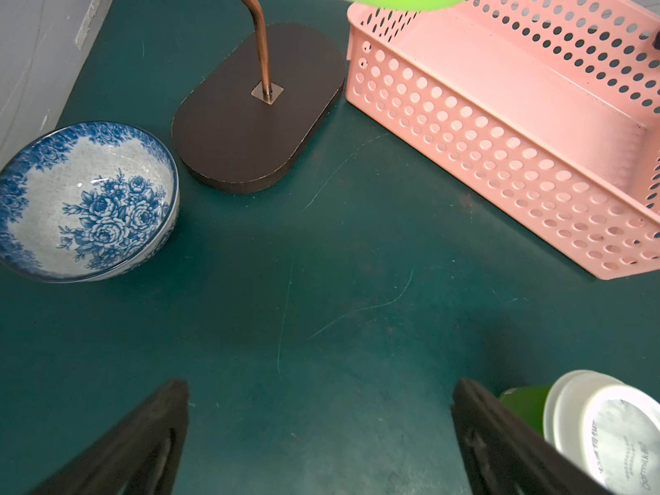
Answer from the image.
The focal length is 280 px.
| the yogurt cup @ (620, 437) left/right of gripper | right |
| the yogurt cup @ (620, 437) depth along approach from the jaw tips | 2.6 centimeters |
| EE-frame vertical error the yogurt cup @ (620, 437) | down by 6.8 centimeters |
